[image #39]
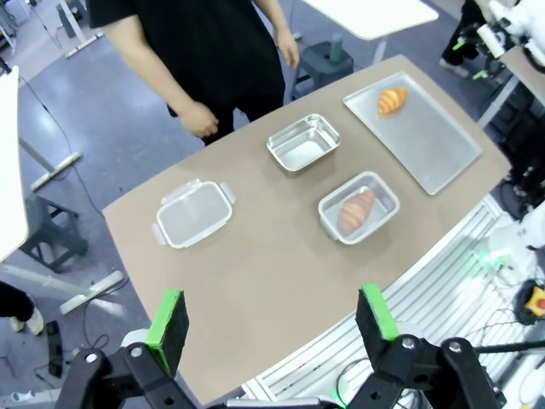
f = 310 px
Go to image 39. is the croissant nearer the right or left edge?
right

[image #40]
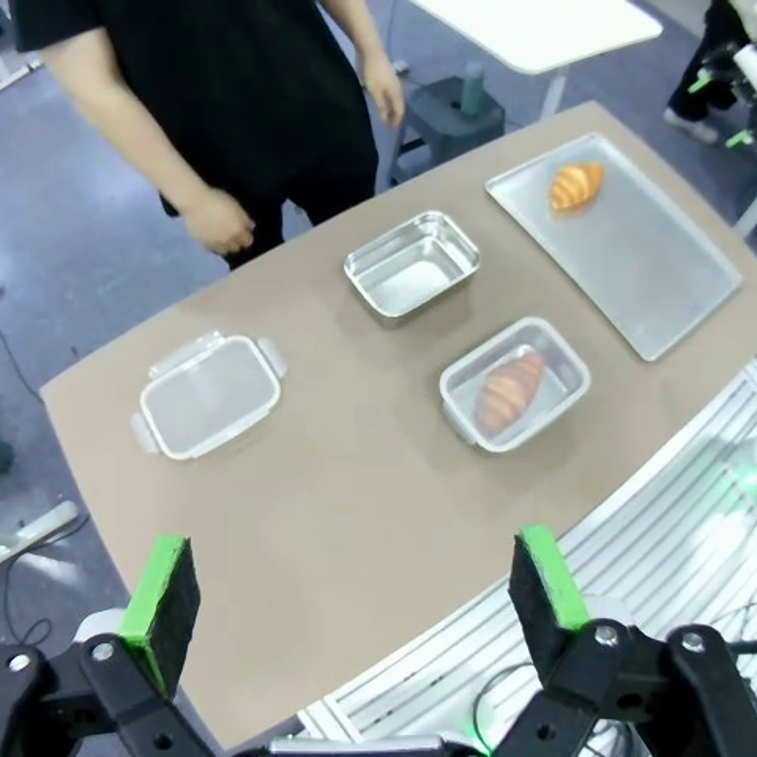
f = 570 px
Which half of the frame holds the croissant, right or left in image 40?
right

